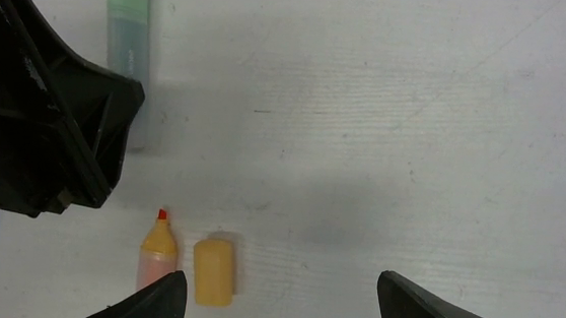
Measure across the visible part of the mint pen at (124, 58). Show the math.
Real span ≈ 2.4 cm
Endpoints: (108, 58), (149, 58)
Apparent span = 149 - 108 = 41 px
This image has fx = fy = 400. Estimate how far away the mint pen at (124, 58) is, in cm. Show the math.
Distance = focal length × real span / apparent span = 400 × 2.4 / 41 = 23.4 cm
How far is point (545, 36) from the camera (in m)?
0.214
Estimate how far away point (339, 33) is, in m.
0.228
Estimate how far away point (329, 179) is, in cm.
24.1
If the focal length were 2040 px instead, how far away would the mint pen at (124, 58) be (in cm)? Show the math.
Distance = focal length × real span / apparent span = 2040 × 2.4 / 41 = 119.4 cm
